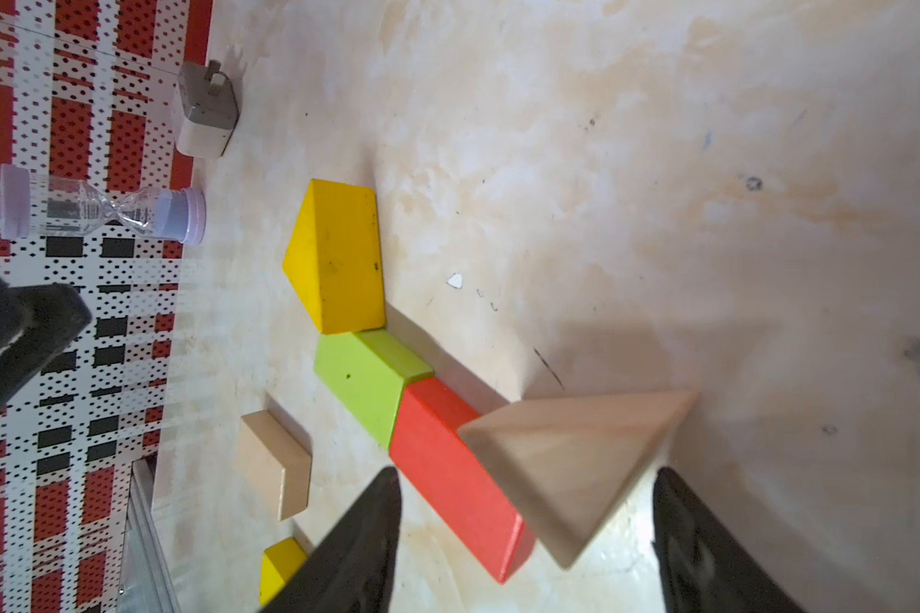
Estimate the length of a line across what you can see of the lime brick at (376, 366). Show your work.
True size ≈ 3.4 cm
Opposite edges: (344, 405), (398, 340)
Size in the image = √((398 - 344)² + (405 - 340)²) = 85 px
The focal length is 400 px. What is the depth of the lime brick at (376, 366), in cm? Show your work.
Depth = focal length · true size / size in the image = 400 · 3.4 / 85 = 16.0 cm
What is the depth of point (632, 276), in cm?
10.9
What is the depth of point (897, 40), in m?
0.08
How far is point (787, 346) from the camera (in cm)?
8.8
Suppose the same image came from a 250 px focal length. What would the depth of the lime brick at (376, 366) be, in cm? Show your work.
Depth = focal length · true size / size in the image = 250 · 3.4 / 85 = 10.0 cm
